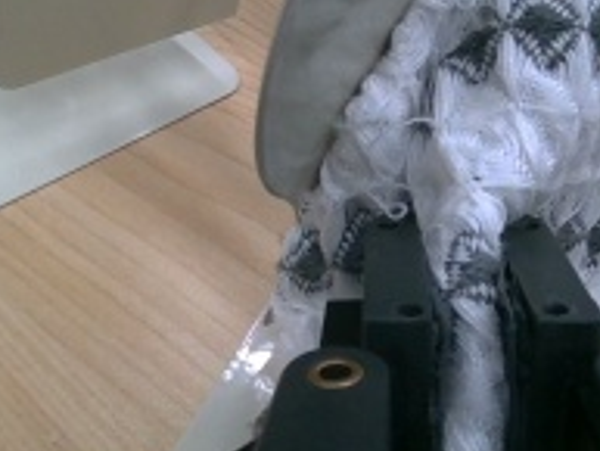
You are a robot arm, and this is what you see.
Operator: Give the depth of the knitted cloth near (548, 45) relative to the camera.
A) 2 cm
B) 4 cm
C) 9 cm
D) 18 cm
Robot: C
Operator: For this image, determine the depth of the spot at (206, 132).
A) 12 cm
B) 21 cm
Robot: B
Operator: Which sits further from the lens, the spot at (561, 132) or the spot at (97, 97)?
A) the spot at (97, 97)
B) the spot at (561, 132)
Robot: A
